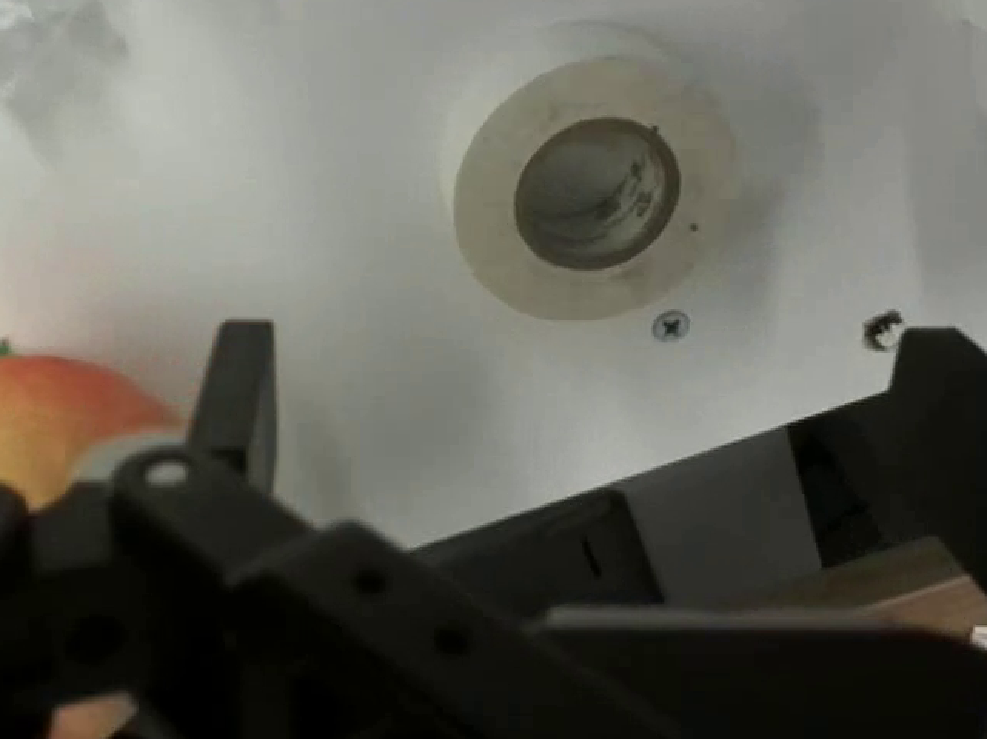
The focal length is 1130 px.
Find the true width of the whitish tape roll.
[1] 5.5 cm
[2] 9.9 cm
1
